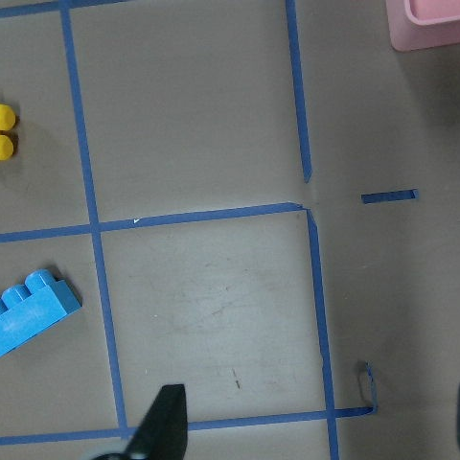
> What advance is still needed to bring the fingertips level with the blue block?
Options: 12.0 inches | 23.0 inches
12.0 inches
> In the left-right direction, how far is the blue block from the fingers?
Options: right: 11.3 inches | left: 11.3 inches
left: 11.3 inches
